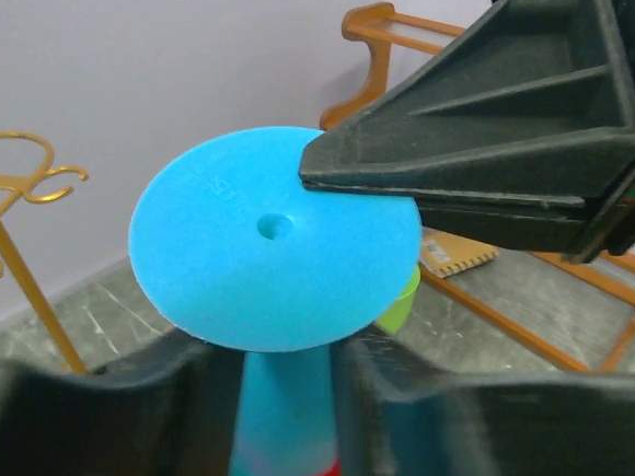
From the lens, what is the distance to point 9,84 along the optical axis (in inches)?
18.05

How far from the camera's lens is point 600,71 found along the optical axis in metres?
0.103

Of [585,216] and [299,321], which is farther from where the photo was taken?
[585,216]

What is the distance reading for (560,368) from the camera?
51.8 cm

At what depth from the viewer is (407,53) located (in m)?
0.790

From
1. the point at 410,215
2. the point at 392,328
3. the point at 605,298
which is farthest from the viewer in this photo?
the point at 605,298

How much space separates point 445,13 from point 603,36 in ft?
2.270

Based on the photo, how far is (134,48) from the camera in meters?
0.533

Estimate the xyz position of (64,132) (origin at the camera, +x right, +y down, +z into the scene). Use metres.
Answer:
(-0.317, -0.131, 0.523)

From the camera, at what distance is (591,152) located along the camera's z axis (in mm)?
95

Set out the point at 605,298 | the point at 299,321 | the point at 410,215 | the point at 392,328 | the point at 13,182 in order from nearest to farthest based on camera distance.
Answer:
the point at 299,321 → the point at 410,215 → the point at 13,182 → the point at 392,328 → the point at 605,298

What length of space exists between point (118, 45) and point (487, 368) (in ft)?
1.970

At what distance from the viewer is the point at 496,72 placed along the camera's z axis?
0.404 feet

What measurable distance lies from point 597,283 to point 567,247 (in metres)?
0.584

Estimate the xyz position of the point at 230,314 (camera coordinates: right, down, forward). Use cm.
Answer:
(-1.9, 1.7, 9.3)

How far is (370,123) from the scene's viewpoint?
123 mm

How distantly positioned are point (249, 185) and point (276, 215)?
12 mm

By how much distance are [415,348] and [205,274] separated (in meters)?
0.486

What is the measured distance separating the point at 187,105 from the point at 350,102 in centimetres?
25.4

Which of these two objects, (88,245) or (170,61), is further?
(88,245)

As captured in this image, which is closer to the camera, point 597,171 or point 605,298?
point 597,171

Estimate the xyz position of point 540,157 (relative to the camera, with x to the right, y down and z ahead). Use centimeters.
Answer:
(5.1, -1.9, 9.9)

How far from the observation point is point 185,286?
0.097 metres
